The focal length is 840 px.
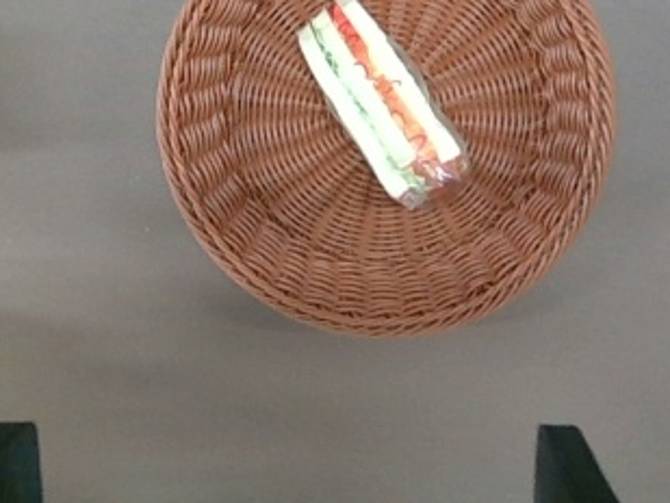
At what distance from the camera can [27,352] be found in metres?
0.652

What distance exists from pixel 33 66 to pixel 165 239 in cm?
15.5

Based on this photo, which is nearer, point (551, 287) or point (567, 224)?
point (567, 224)

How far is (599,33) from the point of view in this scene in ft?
1.654

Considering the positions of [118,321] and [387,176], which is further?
[118,321]

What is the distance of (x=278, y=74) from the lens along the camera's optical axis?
0.568 m

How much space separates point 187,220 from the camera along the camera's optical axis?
55.8cm

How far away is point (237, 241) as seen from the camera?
57.2cm

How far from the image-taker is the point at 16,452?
14.2cm

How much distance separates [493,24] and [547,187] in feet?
0.376

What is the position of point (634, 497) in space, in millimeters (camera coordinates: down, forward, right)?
(187, 656, 229)

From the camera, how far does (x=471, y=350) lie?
630 millimetres

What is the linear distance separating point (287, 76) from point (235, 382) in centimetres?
23.5

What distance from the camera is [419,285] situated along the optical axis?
58.6 cm

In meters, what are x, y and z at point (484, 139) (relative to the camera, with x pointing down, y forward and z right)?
(-0.077, 0.572, 0.103)

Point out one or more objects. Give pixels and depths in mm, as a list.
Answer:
- basket (243, 200): 586 mm
- sandwich (382, 98): 484 mm

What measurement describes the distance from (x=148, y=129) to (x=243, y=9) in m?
0.115

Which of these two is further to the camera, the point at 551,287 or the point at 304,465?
the point at 304,465
